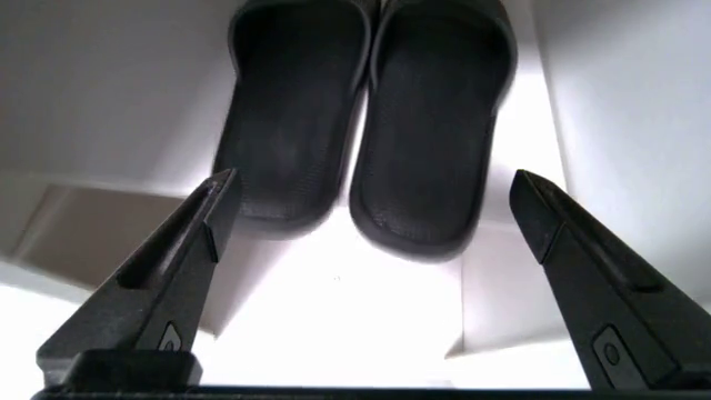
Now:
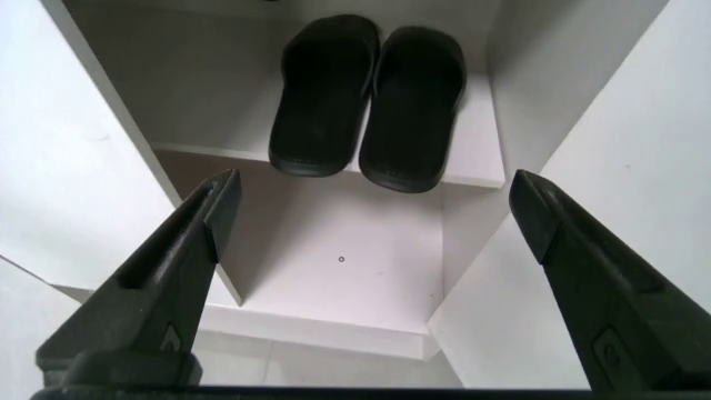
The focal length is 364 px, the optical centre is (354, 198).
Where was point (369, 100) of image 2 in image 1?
[365, 95]
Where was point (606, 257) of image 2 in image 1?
on the gripper
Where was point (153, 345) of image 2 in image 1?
on the gripper
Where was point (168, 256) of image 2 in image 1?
on the gripper
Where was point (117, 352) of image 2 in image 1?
on the gripper
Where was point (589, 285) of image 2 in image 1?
on the gripper
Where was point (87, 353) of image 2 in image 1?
on the gripper
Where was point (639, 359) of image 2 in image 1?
on the gripper
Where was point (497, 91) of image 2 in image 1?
[560, 77]
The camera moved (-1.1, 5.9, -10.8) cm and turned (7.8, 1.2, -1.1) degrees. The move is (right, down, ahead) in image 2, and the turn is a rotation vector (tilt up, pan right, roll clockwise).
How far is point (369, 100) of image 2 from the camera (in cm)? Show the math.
In image 1: (365, 95)
Lens distortion: small
Without the rotation = (365, 95) rotated by (-7.8, -1.2, 1.1) degrees = (359, 147)
Shift in y = 147 - 100 = 47 px
Pixels from centre = 147 - 198 = -51 px
Depth = (focal length * move down - pixels from centre * move ahead) / shift = (364 * 5.9 - (-51) * (-10.8)) / 47 = (2147.6 - 550.8) / 47 = 1596.8 / 47 = 34.0 cm
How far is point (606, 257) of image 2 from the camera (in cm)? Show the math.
In image 1: it moves with the camera, so can't triangulate
Estimated depth ≈ 8.2 cm
